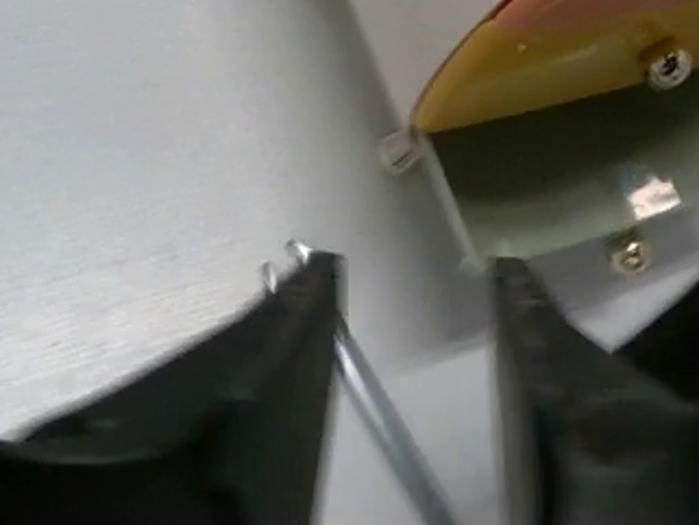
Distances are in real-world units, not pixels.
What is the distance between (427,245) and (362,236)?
37 millimetres

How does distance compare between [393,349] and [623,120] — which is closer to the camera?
[623,120]

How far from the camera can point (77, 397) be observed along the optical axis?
15.41 inches

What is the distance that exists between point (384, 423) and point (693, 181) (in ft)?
0.63

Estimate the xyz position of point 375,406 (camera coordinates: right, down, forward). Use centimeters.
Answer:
(1.4, 6.9, 42.6)

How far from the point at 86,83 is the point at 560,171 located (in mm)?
237

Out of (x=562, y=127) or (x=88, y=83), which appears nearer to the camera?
(x=562, y=127)

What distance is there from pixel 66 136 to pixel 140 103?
39 mm

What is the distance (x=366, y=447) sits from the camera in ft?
1.38

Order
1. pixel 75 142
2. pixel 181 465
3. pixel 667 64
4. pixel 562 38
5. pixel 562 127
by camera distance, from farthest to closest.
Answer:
1. pixel 75 142
2. pixel 562 127
3. pixel 667 64
4. pixel 562 38
5. pixel 181 465

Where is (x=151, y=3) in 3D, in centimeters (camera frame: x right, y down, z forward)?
(-10.5, -13.8, 45.7)

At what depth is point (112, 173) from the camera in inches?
16.72

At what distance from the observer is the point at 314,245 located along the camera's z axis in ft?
1.45

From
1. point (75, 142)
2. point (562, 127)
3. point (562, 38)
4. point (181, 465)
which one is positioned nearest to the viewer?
point (181, 465)

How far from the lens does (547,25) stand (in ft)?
1.00

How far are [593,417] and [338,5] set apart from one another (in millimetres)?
444

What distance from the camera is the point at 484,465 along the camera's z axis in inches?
17.06

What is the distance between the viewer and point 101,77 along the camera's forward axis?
0.44 metres

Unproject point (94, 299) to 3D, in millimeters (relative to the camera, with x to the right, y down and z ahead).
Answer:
(-114, 16, 405)

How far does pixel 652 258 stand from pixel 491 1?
25.8cm

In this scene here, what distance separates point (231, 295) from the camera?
0.42 metres

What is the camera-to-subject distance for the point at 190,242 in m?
0.42

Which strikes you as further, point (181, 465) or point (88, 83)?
point (88, 83)
